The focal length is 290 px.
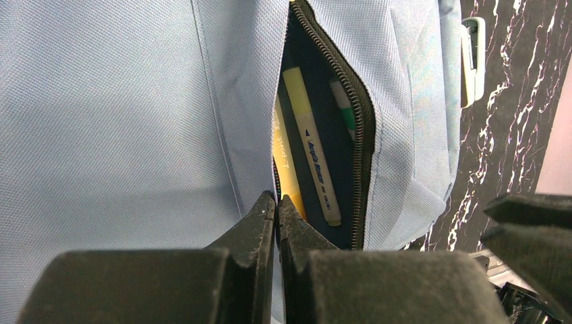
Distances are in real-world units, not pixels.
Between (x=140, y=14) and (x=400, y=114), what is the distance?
0.142 metres

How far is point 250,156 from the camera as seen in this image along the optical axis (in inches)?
6.26

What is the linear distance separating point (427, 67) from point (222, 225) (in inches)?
8.72

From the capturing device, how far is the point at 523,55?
1.524ft

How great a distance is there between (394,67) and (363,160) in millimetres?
52

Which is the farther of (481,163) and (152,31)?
(481,163)

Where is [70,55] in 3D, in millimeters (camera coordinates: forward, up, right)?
(138, 52, -101)

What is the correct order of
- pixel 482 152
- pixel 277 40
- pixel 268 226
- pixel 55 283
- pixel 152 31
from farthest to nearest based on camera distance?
1. pixel 482 152
2. pixel 152 31
3. pixel 277 40
4. pixel 268 226
5. pixel 55 283

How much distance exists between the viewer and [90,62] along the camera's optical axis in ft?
0.467

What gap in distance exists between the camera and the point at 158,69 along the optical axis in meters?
0.158

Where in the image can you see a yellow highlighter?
[311,145]

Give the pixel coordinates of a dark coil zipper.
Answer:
(357, 135)

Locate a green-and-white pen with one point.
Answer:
(344,104)

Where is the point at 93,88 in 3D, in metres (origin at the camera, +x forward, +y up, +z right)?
(0.145, 0.039, -0.094)

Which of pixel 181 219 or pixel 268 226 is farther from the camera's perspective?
pixel 181 219

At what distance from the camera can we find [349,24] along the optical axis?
149mm

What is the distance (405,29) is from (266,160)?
0.125 m

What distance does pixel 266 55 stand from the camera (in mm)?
129

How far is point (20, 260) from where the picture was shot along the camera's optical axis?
14.3 cm

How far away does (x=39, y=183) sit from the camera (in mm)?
142
